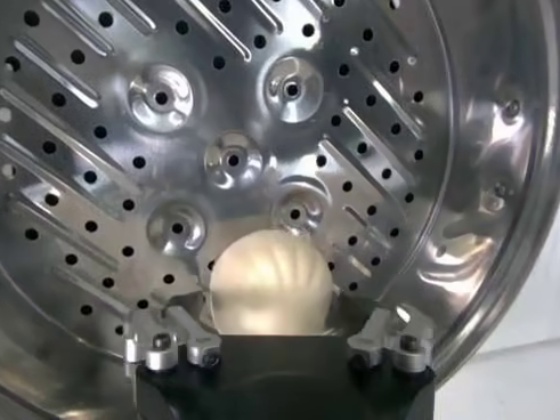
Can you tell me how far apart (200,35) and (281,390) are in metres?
0.171

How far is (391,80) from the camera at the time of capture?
0.746 ft

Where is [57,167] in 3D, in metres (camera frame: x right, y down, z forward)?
(-0.117, -0.023, 0.189)

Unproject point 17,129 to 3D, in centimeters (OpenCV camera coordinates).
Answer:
(-13.2, -4.1, 17.9)

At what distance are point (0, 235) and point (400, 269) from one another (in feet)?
0.799

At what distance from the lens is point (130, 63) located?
18.6 cm

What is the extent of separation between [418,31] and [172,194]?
0.561 ft

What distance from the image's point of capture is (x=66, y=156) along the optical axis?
18.9 centimetres

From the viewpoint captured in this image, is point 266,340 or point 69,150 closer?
point 266,340

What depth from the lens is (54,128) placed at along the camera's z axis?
0.184 m

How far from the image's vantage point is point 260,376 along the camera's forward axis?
0.450ft

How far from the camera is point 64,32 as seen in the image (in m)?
0.175

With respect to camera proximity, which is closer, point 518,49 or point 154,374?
point 154,374

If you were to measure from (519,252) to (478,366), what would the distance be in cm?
37.8

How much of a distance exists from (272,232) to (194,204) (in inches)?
2.07

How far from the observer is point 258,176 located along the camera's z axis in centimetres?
22.0

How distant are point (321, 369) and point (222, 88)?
0.483 feet

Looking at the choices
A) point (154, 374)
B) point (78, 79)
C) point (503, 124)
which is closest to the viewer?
point (154, 374)

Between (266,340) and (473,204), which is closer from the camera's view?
(266,340)

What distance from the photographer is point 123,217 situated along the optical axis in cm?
20.5

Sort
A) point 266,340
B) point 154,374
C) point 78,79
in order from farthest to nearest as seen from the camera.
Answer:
point 78,79, point 266,340, point 154,374

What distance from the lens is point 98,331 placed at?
0.215 meters

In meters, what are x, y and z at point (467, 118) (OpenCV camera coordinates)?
(0.112, -0.055, 0.233)
